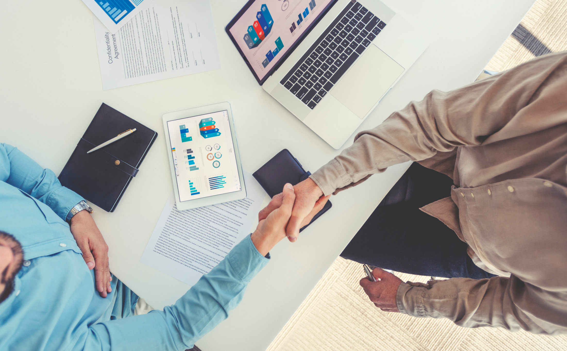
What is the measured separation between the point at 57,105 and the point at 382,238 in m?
1.05

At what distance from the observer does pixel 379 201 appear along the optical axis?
0.76 m

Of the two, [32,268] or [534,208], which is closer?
[534,208]

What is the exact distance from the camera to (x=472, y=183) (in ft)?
2.14

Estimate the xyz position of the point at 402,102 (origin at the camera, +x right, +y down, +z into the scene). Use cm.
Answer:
(32, -19, 76)

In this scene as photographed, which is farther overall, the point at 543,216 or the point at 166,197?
the point at 166,197

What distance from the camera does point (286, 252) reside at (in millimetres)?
757

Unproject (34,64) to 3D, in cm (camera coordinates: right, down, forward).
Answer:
(-72, -32, 83)

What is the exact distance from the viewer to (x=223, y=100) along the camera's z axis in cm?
80

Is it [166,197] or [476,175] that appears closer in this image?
[476,175]

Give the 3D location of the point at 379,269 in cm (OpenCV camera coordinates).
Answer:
(32, 31, 95)

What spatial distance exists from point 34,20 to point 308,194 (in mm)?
935

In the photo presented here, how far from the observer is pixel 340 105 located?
75 centimetres

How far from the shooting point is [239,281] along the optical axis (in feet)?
2.22

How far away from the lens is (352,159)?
0.66 metres

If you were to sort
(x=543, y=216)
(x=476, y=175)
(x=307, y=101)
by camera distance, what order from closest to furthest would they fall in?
(x=543, y=216)
(x=476, y=175)
(x=307, y=101)

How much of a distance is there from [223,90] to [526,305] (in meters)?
0.87

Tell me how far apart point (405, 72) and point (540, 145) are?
0.35 meters

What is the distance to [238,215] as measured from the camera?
0.77 metres

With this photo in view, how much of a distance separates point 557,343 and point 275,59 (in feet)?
5.85

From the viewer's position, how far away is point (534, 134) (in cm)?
51

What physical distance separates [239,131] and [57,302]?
0.60m

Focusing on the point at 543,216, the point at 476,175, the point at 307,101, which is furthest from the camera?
the point at 307,101
